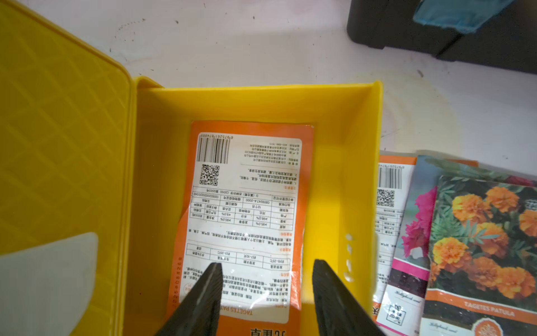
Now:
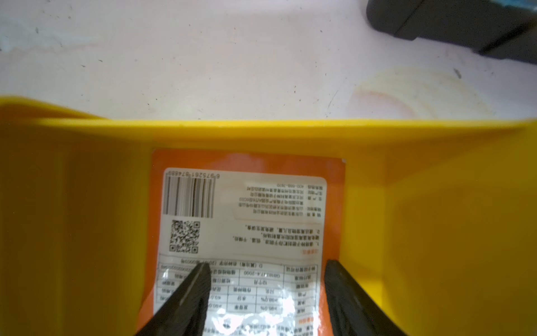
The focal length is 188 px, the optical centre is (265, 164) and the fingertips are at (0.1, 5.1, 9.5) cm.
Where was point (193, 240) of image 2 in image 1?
[214, 177]
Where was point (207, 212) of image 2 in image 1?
[224, 160]
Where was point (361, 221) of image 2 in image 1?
[326, 169]
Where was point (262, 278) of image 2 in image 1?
[257, 204]
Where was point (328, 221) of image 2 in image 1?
[302, 168]
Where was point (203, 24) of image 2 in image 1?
[226, 41]
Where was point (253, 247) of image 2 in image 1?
[253, 183]
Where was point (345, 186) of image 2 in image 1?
[315, 145]
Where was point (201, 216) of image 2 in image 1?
[220, 162]
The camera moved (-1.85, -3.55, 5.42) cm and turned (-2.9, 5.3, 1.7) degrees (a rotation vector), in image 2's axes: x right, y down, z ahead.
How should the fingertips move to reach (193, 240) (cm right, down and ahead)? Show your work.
In image 1: (214, 177)
Lens distortion: small
Corrected for the turn = (214, 177) rotated by (2.9, -5.3, -1.7) degrees = (195, 170)
Parallax in y = 170 − 240 = -70 px
Pixels from centre = 170 − 164 = 6 px
Depth = (focal length × move down − pixels from centre × move ahead) / parallax = (188 × (-3.55) − 6 × 5.42) / (-70) = (-667.4 − 32.52) / (-70) = -699.92 / (-70) = 10.0 cm
Right of the camera ≈ -3.9 cm
Down from the camera ≈ 3.8 cm
From the fingertips = (right, down, depth) − fingertips = (-3.9, 3.8, 10.0) − (0.1, 5.1, 9.5) = (-4.0, -1.3, 0.5) cm
Is that point where the fingertips would close? maybe
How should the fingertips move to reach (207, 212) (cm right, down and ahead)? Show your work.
In image 1: (224, 160)
Lens distortion: small
Corrected for the turn = (224, 160) rotated by (2.9, -5.3, -1.7) degrees = (205, 152)
Parallax in y = 152 − 212 = -60 px
Pixels from centre = 152 − 164 = -12 px
Depth = (focal length × move down − pixels from centre × move ahead) / parallax = (188 × (-3.55) − (-12) × 5.42) / (-60) = (-667.4 − (-65.04)) / (-60) = -602.36 / (-60) = 10.0 cm
Right of the camera ≈ -3.1 cm
Down from the camera ≈ 2.4 cm
From the fingertips = (right, down, depth) − fingertips = (-3.1, 2.4, 10.0) − (0.1, 5.1, 9.5) = (-3.2, -2.7, 0.5) cm
Is that point where the fingertips would close? no
